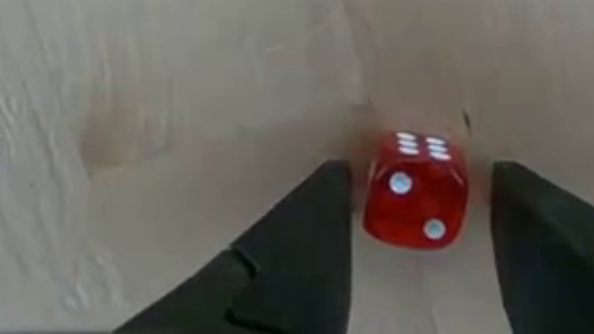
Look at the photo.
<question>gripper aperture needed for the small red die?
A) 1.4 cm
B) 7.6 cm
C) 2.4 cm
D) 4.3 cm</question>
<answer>A</answer>
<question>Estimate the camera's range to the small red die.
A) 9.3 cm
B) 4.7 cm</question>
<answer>A</answer>
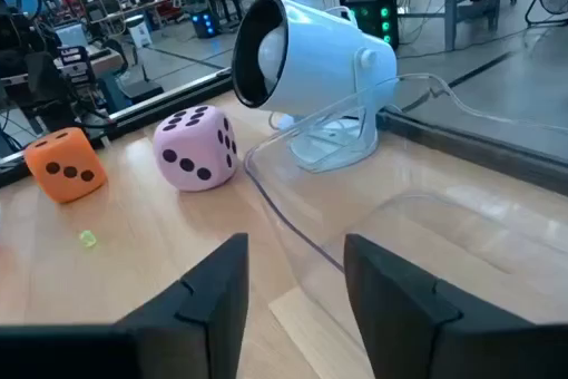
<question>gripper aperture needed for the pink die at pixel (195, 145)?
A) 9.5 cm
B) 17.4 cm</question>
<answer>A</answer>
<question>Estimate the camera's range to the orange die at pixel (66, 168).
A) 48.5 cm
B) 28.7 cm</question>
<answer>A</answer>
